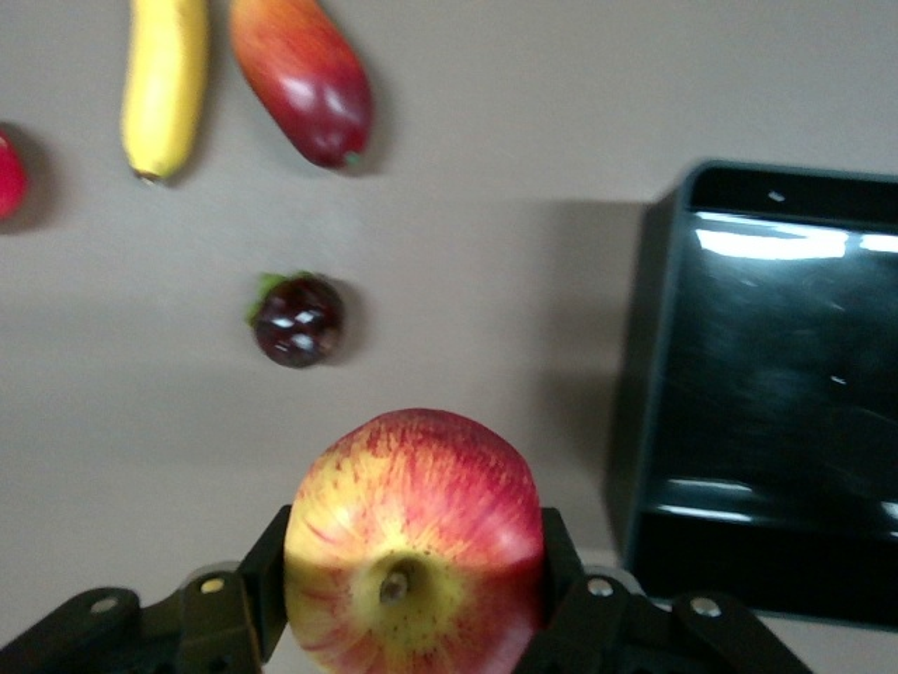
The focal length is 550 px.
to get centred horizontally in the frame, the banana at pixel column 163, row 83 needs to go right.
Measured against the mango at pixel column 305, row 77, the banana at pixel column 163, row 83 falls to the left in the image.
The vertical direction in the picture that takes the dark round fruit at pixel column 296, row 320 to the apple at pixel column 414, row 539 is down.
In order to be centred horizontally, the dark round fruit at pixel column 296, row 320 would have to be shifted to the right.
